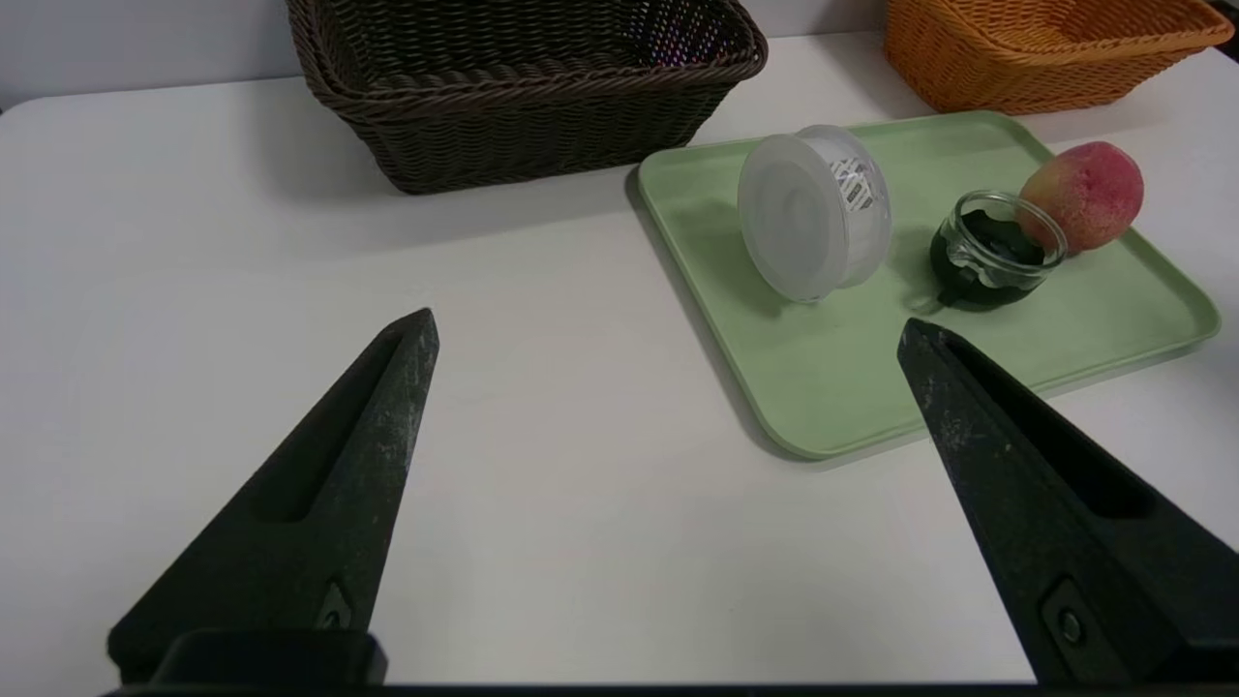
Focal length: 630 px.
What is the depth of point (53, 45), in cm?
43.7
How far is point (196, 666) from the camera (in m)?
0.057
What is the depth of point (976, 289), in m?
0.413
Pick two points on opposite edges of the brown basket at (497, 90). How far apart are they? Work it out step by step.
Physical size ≈ 25.9 cm
Edge pixels: (317, 96), (722, 96)
Size in the image = 722 - 317 = 405 px
